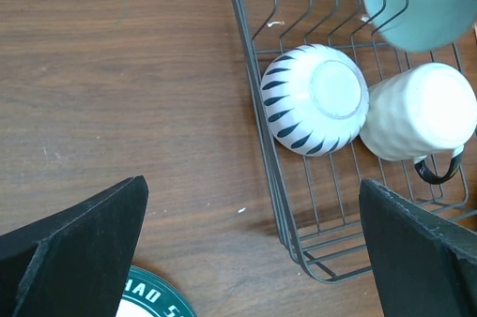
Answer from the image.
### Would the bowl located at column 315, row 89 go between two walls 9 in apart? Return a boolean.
true

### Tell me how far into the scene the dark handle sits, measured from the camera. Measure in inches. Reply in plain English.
Around 15.4 in.

